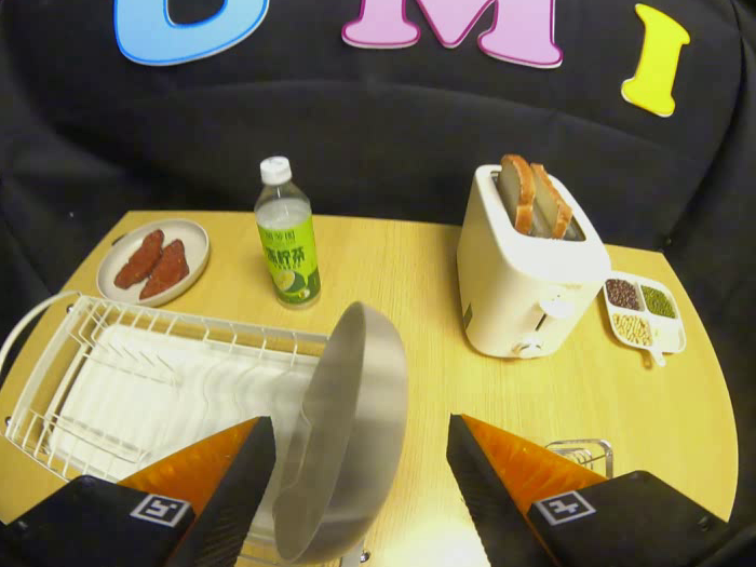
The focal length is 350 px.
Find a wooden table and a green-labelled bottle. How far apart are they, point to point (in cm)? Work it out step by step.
Wooden table: at (414, 262), depth: about 50.9 cm
Green-labelled bottle: at (286, 234), depth: about 35.2 cm
Offset in the image plane: about 15.2 cm
Depth offset = 50.9 - 35.2 = 15.7 cm
Straight-line distance = sqrt(offset in the image plane^2 + depth offset^2) = sqrt(15.2^2 + 15.7^2) = 21.9 cm
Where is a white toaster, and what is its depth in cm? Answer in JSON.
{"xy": [526, 288], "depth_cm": 29.8}
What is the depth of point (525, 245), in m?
0.302
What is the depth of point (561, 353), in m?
0.389
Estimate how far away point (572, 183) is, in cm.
59.7
